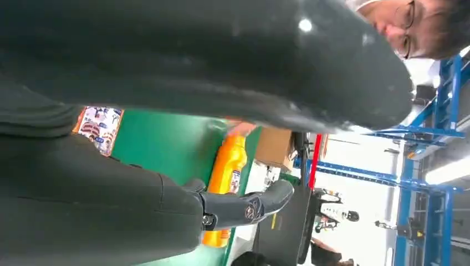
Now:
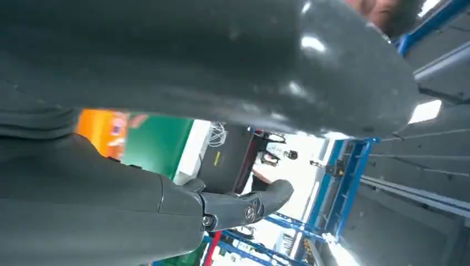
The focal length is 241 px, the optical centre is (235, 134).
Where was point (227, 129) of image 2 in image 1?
hidden
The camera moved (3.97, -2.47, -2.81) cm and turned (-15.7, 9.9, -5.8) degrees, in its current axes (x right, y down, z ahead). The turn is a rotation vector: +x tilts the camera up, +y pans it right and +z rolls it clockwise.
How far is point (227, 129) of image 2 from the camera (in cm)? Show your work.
In image 1: hidden, so can't triangulate
Depth ≈ 103.4 cm
